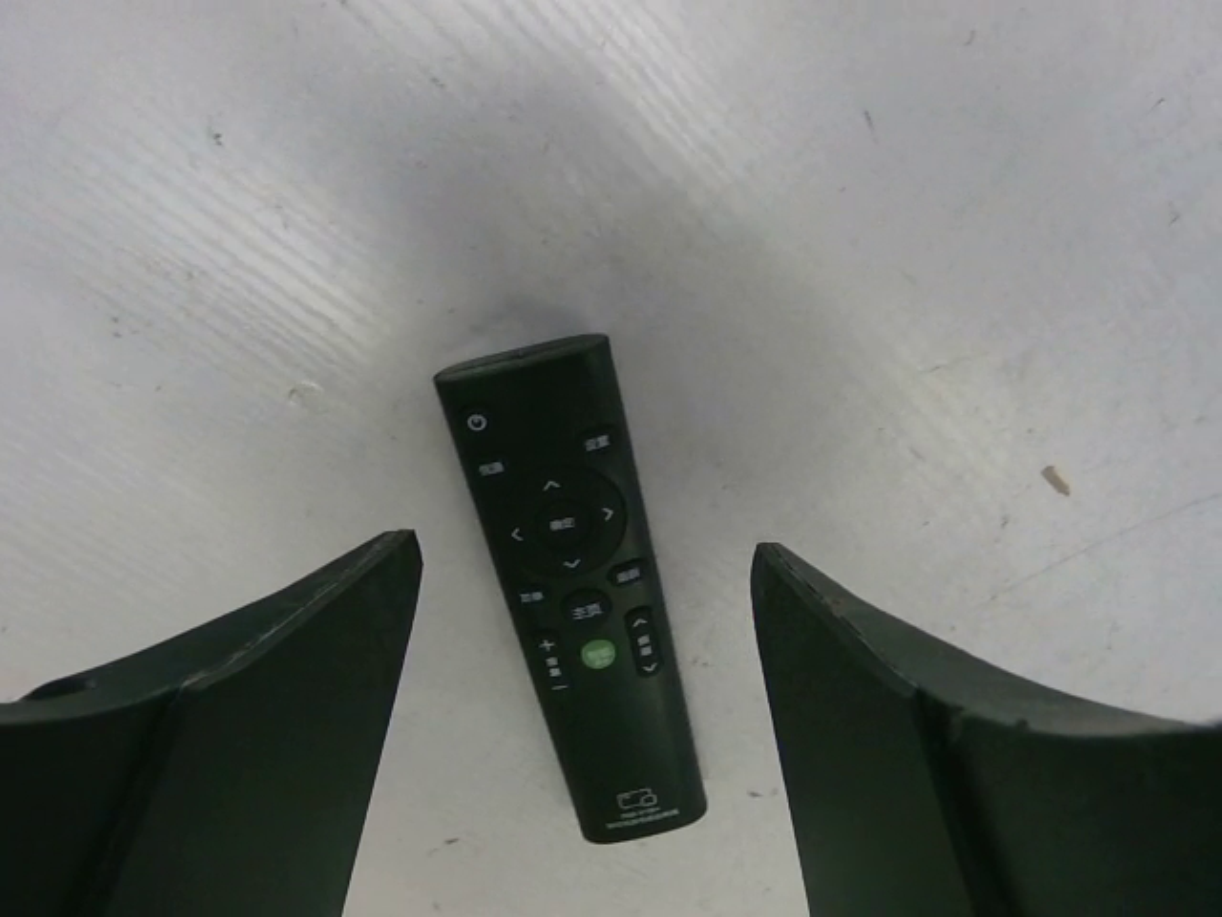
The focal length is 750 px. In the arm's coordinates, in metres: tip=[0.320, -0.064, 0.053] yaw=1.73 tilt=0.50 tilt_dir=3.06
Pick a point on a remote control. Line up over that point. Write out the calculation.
Remote control: at (531, 411)
Where the gripper would land: (572, 497)
Offset right in the picture ≈ -0.008 m
Offset up in the picture ≈ 0.021 m
Picture right, in the arm's axes = (cos(yaw), sin(yaw)) = (cos(1.73), sin(1.73)) = (-0.159, 0.987)
Picture up, in the arm's axes = (-sin(yaw), cos(yaw)) = (-0.987, -0.159)
Move = offset right × picture right + offset up × picture up = -0.008 × (-0.159, 0.987) + 0.021 × (-0.987, -0.159) = (-0.019, -0.011) m
Target = tip + move = (0.320, -0.064) + (-0.019, -0.011) = (0.301, -0.075) m
Length of the move = √((-0.019)² + (-0.011)²) = 0.022 m
Lined up before moving (within 0.02 m)? 0.022 ≥ 0.02, so no
